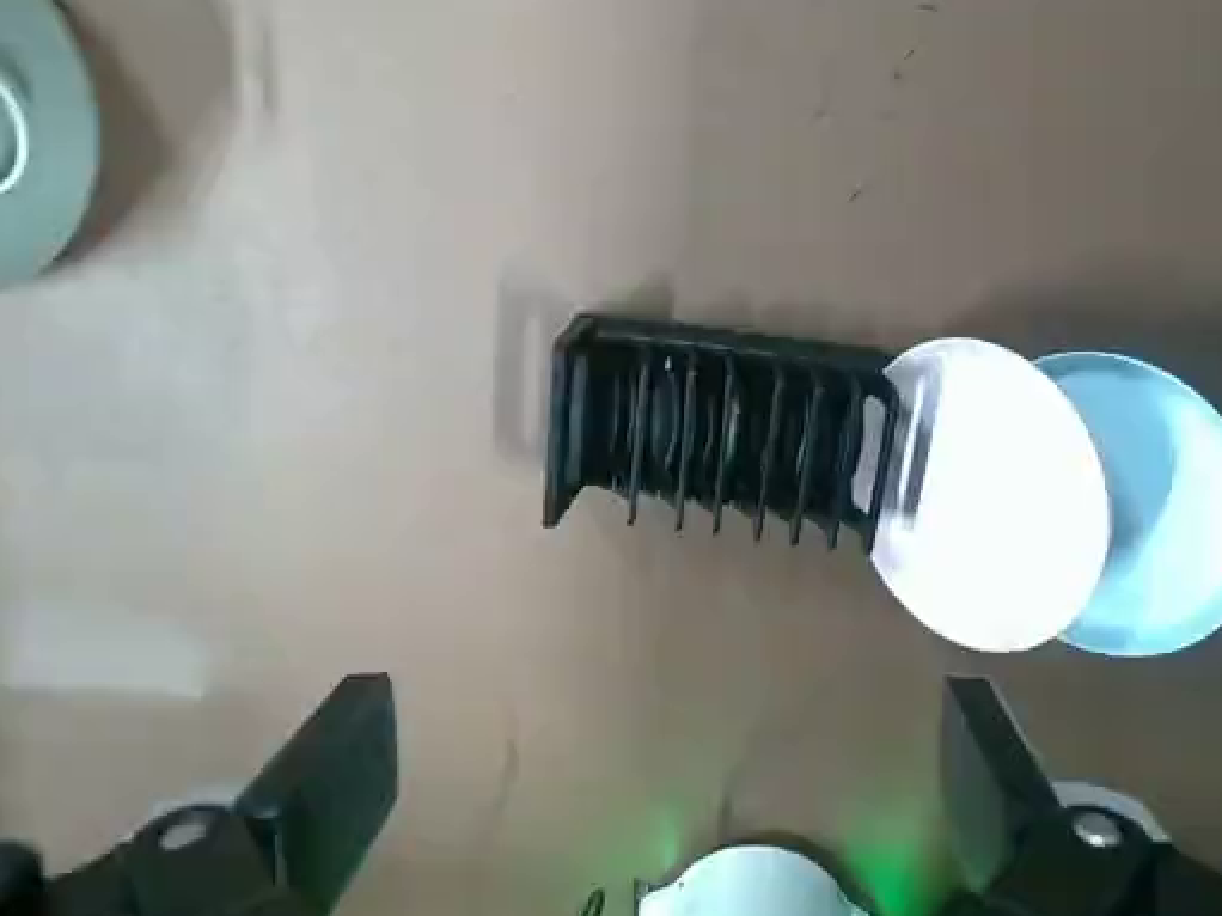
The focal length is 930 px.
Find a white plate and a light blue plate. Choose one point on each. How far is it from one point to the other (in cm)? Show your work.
White plate: pixel (991, 491), depth ≈ 56.9 cm
Light blue plate: pixel (1175, 536), depth ≈ 54.4 cm
Offset across the image ≈ 10.5 cm
Depth offset = 56.9 - 54.4 = 2.5 cm
Straight-line distance = √(offset across the image² + depth offset²) = √(10.5² + 2.5²) = 10.8 cm
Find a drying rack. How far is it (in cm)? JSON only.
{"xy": [713, 429], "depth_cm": 59.8}
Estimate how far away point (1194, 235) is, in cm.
57.7
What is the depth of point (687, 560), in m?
0.66
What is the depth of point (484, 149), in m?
0.59
